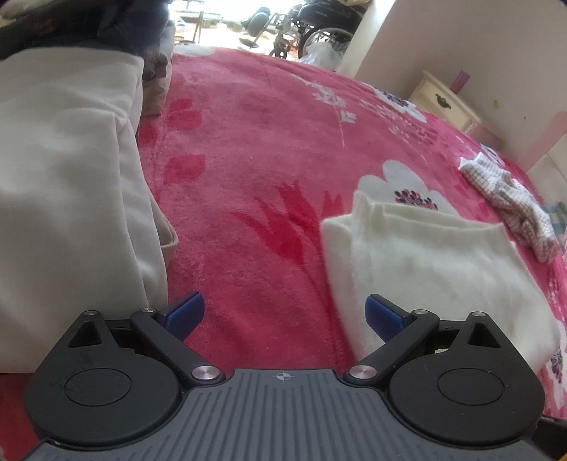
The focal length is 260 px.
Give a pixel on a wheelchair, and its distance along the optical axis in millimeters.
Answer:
(319, 28), 1496 millimeters

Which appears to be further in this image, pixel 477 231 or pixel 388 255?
pixel 477 231

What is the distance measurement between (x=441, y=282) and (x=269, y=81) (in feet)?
1.405

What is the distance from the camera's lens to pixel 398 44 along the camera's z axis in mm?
1218

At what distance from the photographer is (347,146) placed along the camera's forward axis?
387 millimetres

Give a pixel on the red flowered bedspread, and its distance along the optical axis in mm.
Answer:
(255, 166), 288 mm

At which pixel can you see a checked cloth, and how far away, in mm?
(510,198), 482 mm

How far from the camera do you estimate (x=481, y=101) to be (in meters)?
1.250

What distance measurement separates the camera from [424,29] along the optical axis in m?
1.098

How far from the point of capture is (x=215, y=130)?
308 millimetres

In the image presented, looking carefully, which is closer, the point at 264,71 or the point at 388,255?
the point at 388,255

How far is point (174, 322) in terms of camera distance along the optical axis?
0.099 metres

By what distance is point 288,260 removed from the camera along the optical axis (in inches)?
9.15

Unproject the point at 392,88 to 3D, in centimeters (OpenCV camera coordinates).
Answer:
(70.8, -97.1, 146.6)

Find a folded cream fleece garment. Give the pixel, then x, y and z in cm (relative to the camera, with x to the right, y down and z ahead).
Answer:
(428, 262), at (14.9, 2.8, 24.6)

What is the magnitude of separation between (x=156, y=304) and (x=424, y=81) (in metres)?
1.810

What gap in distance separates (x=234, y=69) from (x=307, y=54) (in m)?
1.539

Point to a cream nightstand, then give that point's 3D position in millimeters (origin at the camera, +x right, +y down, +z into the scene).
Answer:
(443, 101), at (910, -771, 1191)

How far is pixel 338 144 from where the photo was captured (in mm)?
382

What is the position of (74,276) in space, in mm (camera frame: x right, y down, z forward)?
(-84, 17, 81)

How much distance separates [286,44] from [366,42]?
71.0 cm

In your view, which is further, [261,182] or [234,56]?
[234,56]
